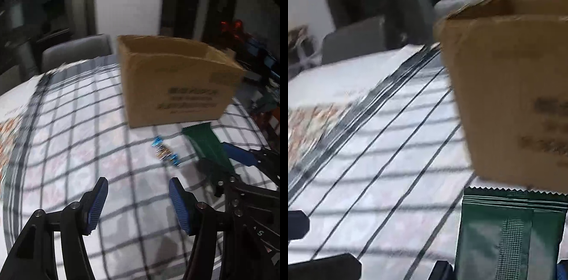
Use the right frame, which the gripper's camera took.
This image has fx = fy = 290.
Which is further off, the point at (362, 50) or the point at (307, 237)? the point at (362, 50)
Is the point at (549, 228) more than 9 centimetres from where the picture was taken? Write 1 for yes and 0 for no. 1
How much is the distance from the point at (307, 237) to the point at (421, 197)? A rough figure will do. 14 centimetres
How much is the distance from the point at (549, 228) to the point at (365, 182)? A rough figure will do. 26 centimetres
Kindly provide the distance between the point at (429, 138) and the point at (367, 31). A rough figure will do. 70 centimetres
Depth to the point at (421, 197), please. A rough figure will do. 28 centimetres
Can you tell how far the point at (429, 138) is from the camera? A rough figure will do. 36 centimetres
